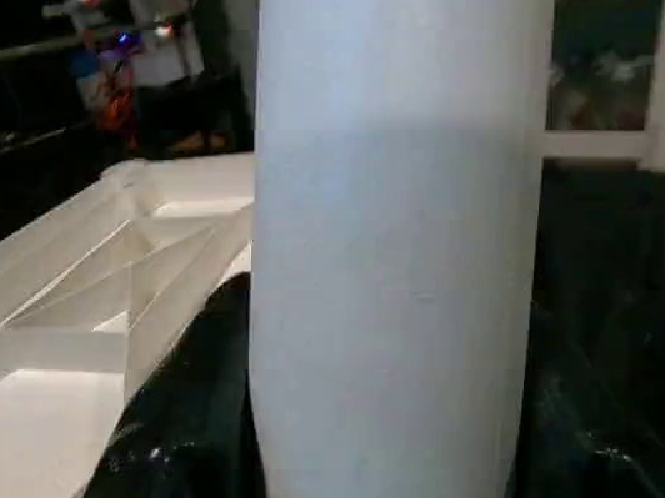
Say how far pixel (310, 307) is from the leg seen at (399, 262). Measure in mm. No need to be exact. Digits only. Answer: 13
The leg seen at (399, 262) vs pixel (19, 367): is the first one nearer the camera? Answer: Yes.
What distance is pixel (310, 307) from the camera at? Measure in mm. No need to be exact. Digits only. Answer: 64
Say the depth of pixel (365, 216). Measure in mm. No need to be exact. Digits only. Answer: 61
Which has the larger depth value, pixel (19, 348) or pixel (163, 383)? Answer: pixel (19, 348)
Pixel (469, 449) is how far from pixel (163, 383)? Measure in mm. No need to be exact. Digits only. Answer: 43
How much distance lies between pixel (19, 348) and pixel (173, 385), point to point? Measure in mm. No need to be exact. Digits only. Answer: 308
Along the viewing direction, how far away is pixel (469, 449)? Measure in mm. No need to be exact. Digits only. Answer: 66
